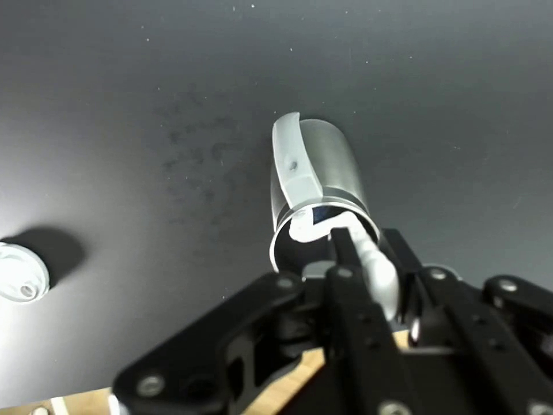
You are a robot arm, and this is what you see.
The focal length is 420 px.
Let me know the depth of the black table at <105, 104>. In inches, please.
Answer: Roughly 19.7in.
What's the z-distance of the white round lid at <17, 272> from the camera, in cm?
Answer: Depth: 58.6cm.
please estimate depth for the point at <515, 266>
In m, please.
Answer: Estimated at 0.588m.
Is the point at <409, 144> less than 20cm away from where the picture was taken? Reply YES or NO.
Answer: NO.
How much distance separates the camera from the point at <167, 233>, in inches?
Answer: Roughly 22.6in.
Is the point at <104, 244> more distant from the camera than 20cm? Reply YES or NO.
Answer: YES.
